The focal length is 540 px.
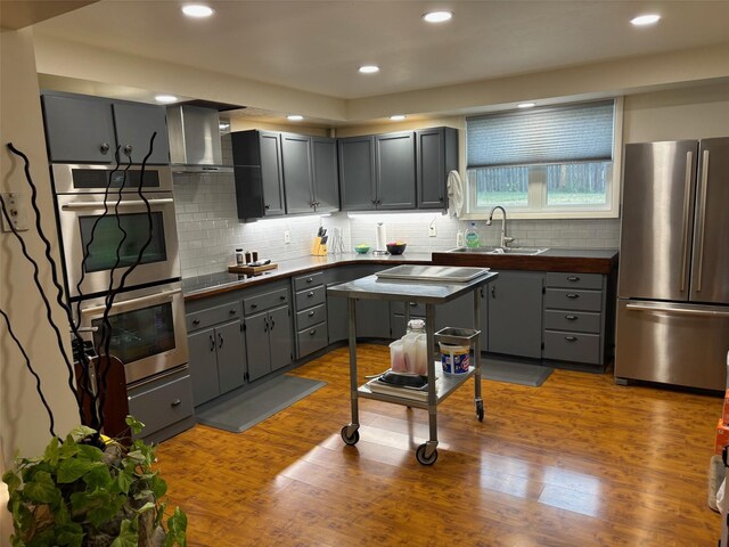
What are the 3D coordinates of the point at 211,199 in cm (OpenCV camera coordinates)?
(-131, -63, 457)

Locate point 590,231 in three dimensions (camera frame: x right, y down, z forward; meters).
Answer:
(2.02, -0.37, 4.79)

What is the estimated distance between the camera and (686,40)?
350 cm

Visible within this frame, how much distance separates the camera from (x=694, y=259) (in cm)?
365

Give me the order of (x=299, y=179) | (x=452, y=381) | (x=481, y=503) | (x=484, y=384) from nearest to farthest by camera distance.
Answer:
(x=481, y=503), (x=452, y=381), (x=484, y=384), (x=299, y=179)

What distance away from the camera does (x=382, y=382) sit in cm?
326

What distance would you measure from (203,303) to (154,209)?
793 mm

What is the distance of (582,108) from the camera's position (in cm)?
461

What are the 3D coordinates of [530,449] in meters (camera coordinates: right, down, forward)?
(0.96, 1.02, 3.12)

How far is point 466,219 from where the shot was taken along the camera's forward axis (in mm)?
5336

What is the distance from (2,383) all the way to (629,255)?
3.76 m

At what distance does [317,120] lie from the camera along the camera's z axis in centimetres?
515

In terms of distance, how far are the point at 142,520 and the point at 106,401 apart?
4.48 ft

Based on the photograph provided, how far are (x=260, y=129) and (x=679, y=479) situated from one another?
164 inches

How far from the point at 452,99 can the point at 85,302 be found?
11.2ft

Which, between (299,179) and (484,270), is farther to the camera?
(299,179)

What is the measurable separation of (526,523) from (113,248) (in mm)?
2602

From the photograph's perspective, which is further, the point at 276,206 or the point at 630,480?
the point at 276,206

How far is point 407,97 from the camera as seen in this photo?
4992 mm

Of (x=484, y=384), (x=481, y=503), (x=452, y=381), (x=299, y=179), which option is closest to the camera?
(x=481, y=503)

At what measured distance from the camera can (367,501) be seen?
266 cm

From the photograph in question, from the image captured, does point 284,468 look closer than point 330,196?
Yes

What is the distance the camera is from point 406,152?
208 inches
